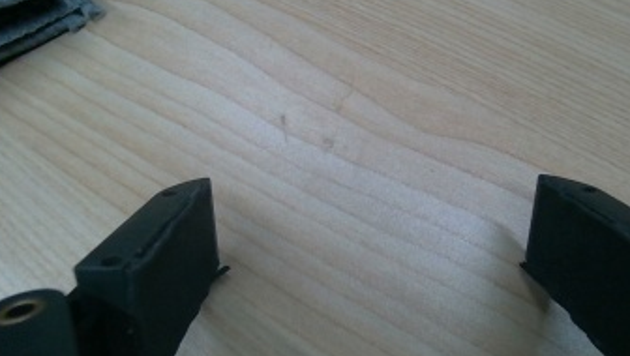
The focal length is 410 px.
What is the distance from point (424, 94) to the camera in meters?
0.13

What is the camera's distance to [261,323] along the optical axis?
9.9cm

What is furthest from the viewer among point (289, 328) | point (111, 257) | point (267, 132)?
point (267, 132)

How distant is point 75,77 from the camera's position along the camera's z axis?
0.14m

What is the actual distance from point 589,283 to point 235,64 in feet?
0.38

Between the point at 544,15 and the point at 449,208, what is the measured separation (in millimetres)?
87

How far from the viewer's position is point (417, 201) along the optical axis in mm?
112

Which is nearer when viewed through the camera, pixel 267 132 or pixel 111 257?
pixel 111 257

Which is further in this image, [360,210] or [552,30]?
[552,30]

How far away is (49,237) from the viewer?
112 millimetres

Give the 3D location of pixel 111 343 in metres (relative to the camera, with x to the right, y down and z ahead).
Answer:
(-0.030, 0.025, 0.063)

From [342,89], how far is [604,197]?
0.08 m

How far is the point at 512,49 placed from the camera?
134 mm

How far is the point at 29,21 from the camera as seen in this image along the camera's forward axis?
14.0 cm

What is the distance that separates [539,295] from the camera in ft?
0.32

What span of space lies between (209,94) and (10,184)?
6.1 centimetres

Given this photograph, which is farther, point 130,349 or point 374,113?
point 374,113

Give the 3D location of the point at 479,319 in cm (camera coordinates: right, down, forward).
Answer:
(4.0, 3.4, 9.7)

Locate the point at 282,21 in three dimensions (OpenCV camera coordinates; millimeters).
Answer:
(-11, -56, 145)

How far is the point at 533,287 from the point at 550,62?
0.254ft

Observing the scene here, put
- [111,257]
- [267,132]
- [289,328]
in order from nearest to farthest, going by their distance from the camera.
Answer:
[111,257]
[289,328]
[267,132]

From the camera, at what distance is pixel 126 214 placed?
0.373 feet
